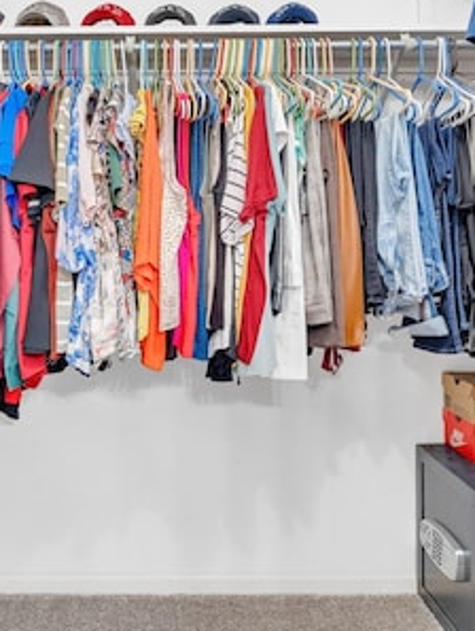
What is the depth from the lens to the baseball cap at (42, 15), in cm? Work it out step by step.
Edges: (15, 20), (70, 20)
Physical size parallel to the image plane ≈ 15.6 cm
Size in the image = 70 - 15 = 55 px
Focal length ≈ 650 px
Depth = focal length · physical size / size in the image = 650 · 15.6 / 55 = 184.4 cm
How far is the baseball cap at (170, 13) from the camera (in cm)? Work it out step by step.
Edges: (144, 20), (196, 20)
Physical size parallel to the image plane ≈ 15.0 cm
Size in the image = 196 - 144 = 52 px
Depth = focal length · physical size / size in the image = 650 · 15.0 / 52 = 187.5 cm
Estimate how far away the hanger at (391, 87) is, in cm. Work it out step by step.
Edges: (381, 39), (417, 120)
Physical size parallel to the image plane ≈ 24.4 cm
Size in the image = √((417 - 381)² + (120 - 39)²) = 89 px
Depth = focal length · physical size / size in the image = 650 · 24.4 / 89 = 178.2 cm
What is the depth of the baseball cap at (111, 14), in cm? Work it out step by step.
Edges: (81, 20), (135, 20)
Physical size parallel to the image plane ≈ 15.5 cm
Size in the image = 135 - 81 = 54 px
Depth = focal length · physical size / size in the image = 650 · 15.5 / 54 = 186.6 cm
